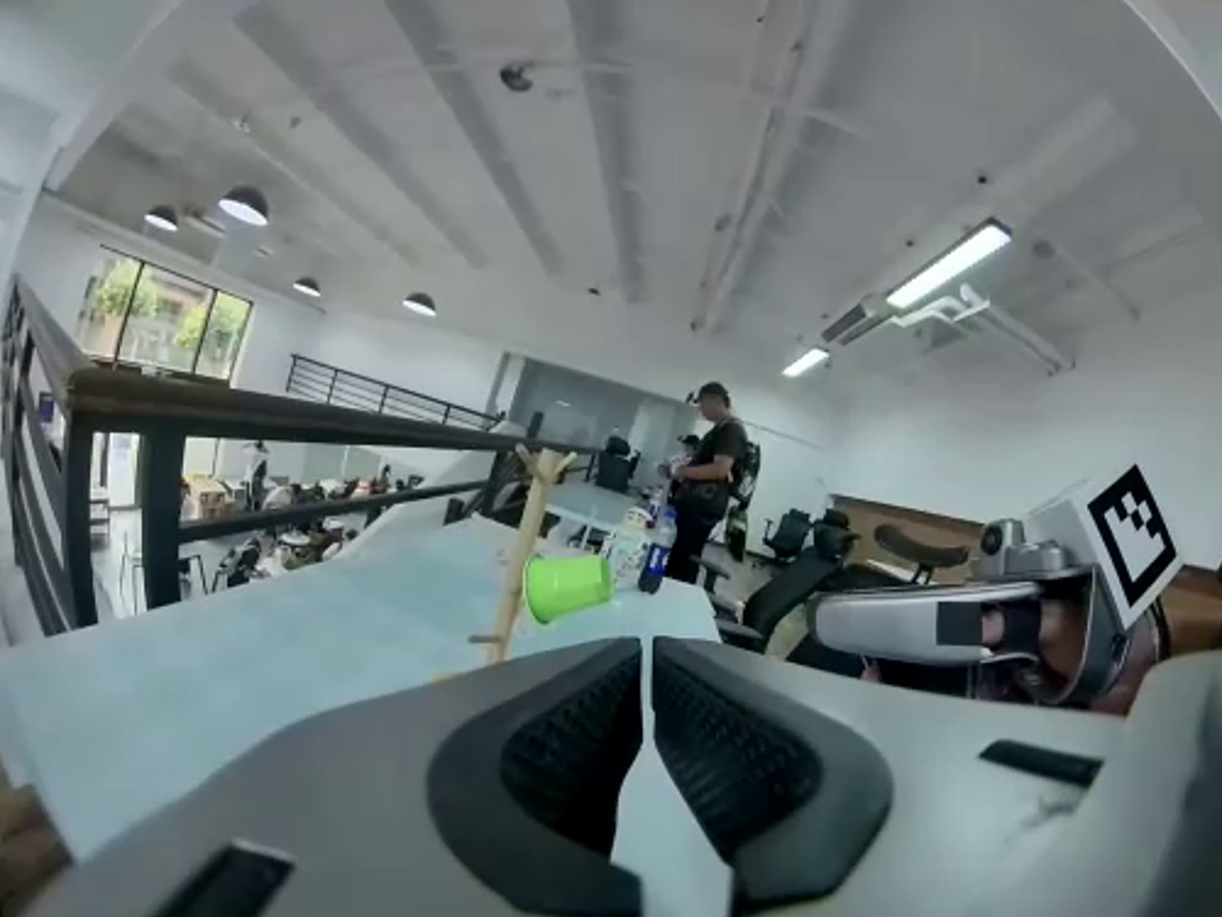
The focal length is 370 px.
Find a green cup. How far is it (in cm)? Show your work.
Location: (563, 583)
Opposite edges: (526, 591), (611, 587)
Span in the image = √((611 − 526)² + (591 − 587)²) = 85 px
Actual span ≈ 8.7 cm
Distance = focal length × actual span / span in the image = 370 × 8.7 / 85 = 37.9 cm
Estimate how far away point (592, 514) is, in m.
2.122
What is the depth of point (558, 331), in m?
5.863
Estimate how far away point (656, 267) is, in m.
4.955
